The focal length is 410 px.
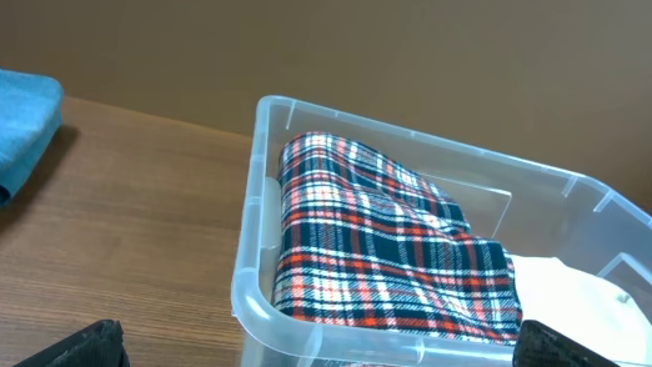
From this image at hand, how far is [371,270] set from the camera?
0.781 ft

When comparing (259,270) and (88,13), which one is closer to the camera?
(259,270)

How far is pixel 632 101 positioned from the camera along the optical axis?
636mm

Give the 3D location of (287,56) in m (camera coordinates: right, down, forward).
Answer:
(-0.052, -0.170, 0.552)

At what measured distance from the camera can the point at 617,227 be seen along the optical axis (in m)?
0.41

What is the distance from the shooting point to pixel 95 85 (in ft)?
1.80

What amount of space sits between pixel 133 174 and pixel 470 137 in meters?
0.49

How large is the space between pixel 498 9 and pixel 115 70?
0.52 meters

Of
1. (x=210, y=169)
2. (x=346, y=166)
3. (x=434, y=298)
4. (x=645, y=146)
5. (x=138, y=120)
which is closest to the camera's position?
(x=434, y=298)

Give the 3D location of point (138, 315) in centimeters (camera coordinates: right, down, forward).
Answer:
(-13.6, 9.5, 28.8)

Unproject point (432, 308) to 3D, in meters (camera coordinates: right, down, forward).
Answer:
(0.061, 0.072, 0.231)

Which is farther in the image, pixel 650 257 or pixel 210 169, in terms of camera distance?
pixel 210 169

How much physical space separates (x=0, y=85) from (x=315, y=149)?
343 millimetres

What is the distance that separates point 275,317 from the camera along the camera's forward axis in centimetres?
15.0

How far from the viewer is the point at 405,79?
584mm

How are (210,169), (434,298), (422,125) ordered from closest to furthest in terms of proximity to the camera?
(434,298) → (210,169) → (422,125)

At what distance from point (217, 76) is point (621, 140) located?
0.65 m

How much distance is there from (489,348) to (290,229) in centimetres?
12.7

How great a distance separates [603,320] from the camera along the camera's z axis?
332mm

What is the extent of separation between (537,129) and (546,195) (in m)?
0.24

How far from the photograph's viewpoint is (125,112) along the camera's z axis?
560 millimetres

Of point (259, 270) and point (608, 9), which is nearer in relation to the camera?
point (259, 270)

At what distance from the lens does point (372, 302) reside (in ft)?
0.72
